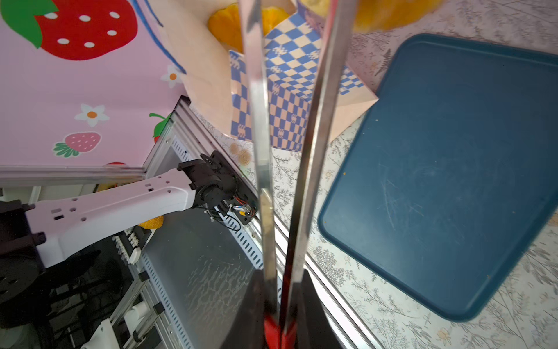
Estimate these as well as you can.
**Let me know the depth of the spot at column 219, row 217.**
0.538 metres.

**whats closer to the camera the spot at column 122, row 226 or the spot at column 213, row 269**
The spot at column 122, row 226.

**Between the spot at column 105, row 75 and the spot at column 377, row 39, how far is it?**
0.599 metres.

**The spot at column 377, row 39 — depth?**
0.374 metres.

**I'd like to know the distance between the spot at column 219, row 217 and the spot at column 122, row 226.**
0.255 metres.

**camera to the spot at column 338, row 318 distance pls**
0.400 metres.

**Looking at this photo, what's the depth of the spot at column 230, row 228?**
0.517 metres.

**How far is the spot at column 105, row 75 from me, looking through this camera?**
0.453 metres.

